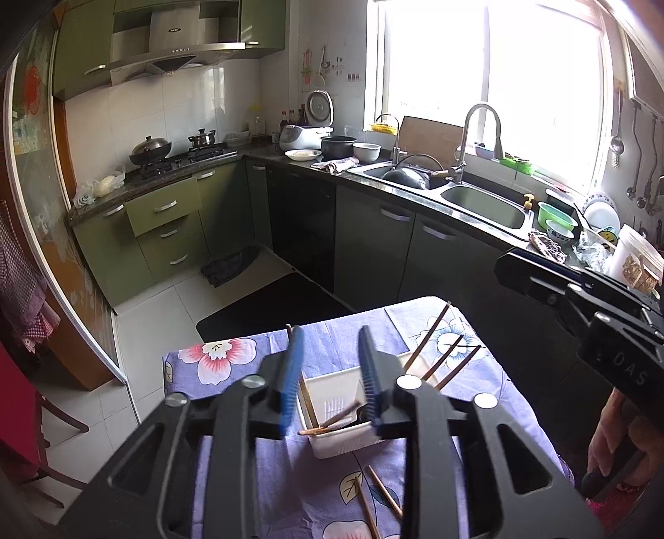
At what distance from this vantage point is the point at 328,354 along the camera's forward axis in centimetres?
43.9

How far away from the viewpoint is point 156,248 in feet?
4.562

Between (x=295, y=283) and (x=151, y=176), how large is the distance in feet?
4.009

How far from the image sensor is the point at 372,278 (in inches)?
46.45

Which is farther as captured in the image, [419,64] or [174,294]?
[174,294]

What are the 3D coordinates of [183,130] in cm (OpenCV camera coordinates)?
(-117.0, -113.0, 156.1)

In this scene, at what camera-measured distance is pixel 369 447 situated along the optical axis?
0.304m

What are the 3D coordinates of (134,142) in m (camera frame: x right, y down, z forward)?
(-1.464, -0.975, 1.306)

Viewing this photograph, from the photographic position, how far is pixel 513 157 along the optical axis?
903 millimetres

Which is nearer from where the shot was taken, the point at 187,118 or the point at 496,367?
the point at 496,367

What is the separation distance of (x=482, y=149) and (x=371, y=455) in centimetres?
130.3

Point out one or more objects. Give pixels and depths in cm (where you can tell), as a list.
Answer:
- bright window (498, 83)
- double sink (461, 195): 103.3 cm
- white basket (345, 442): 23.3 cm

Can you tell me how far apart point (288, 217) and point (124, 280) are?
3.962ft

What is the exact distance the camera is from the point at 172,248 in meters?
1.484

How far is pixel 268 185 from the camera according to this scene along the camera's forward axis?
1.500 meters

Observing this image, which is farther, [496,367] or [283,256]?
[283,256]

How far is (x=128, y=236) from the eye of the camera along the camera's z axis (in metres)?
1.202

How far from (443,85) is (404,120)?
1.120 ft
